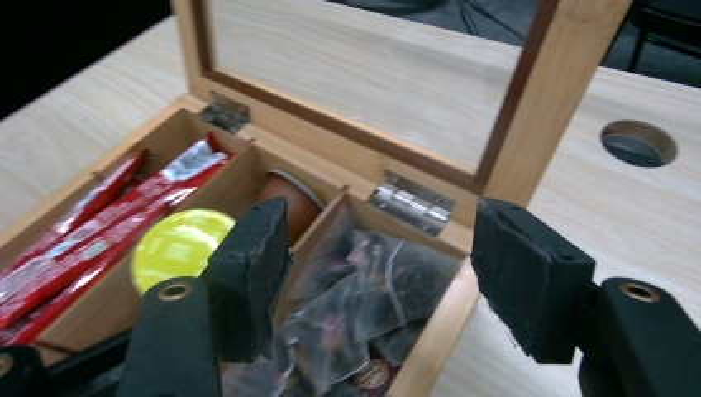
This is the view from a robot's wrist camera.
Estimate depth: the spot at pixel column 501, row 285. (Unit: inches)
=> approximately 3.2 inches
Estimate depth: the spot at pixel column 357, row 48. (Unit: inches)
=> approximately 15.2 inches
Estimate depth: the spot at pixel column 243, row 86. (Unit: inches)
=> approximately 8.7 inches
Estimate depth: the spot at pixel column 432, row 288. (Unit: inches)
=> approximately 6.2 inches
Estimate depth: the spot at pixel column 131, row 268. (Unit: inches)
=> approximately 7.1 inches
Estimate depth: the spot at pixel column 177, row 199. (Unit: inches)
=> approximately 8.1 inches
